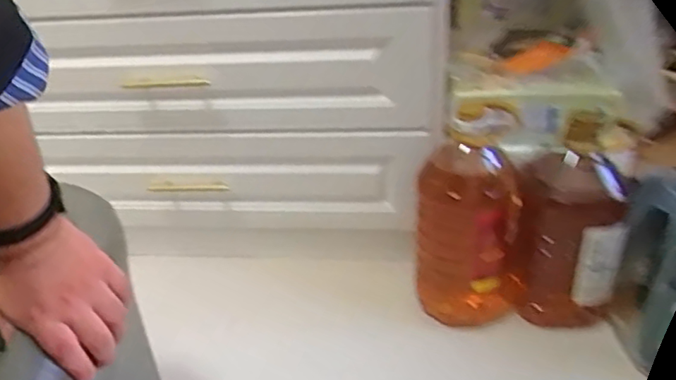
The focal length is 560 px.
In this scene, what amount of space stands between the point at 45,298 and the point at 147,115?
51.9 centimetres

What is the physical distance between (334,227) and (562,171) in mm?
410

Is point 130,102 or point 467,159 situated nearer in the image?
point 467,159

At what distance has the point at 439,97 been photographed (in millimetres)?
904

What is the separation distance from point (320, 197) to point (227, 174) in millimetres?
170

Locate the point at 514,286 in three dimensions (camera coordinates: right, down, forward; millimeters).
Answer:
(270, 148, 868)

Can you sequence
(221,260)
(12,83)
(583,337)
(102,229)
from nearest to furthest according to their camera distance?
(12,83)
(102,229)
(583,337)
(221,260)

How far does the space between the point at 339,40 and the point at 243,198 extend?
1.130 feet

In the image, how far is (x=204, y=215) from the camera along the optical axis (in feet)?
3.470

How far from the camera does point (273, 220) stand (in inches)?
41.28

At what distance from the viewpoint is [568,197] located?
0.794 metres

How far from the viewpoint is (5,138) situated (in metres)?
0.394

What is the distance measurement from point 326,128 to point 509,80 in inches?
11.82

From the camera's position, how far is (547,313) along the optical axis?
894mm

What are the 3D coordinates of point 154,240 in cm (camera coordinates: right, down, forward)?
(-35.7, 9.8, 110.0)

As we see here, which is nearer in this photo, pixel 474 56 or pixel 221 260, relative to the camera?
pixel 474 56

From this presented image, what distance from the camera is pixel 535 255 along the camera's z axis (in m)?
0.832

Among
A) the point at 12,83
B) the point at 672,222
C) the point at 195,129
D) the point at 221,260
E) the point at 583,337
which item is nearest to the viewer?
the point at 12,83

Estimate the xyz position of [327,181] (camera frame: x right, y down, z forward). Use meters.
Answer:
(-0.018, -0.015, 0.992)

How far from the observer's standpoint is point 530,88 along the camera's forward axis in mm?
878

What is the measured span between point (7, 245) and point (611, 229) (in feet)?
2.405

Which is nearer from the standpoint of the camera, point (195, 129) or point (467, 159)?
point (467, 159)

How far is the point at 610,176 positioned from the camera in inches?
31.43
